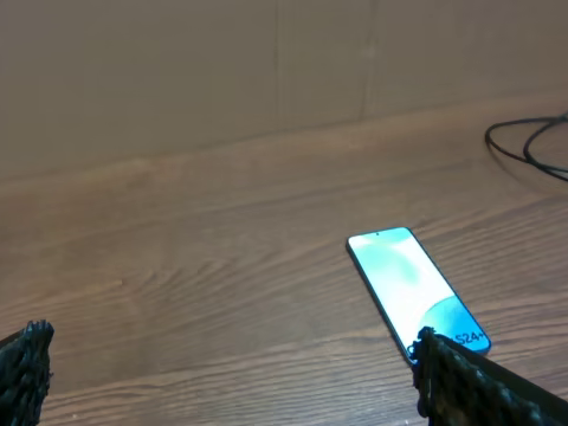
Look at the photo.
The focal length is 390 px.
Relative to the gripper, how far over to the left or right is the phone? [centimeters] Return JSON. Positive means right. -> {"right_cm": 17.6}
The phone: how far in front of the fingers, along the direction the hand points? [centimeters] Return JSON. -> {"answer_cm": 22.5}
